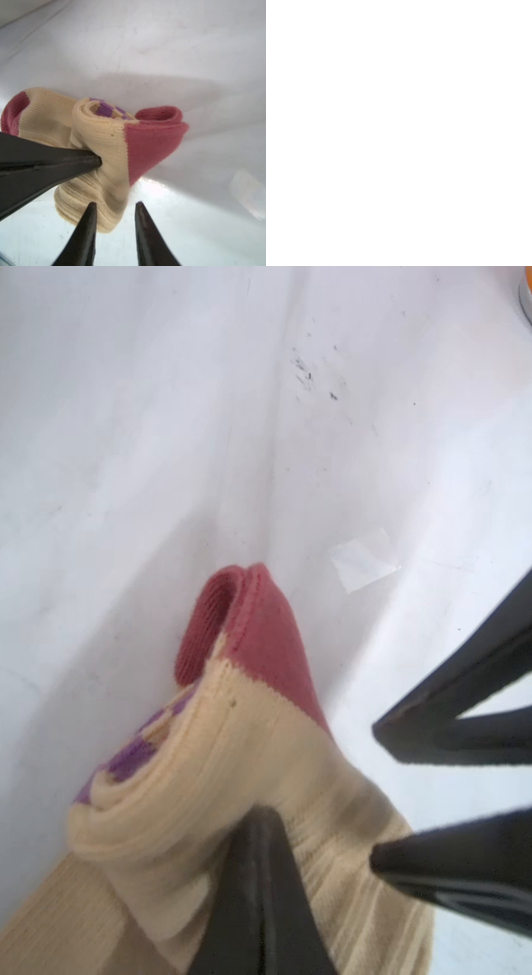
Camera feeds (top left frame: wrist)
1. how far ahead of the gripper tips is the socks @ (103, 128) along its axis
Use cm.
1.0 cm.
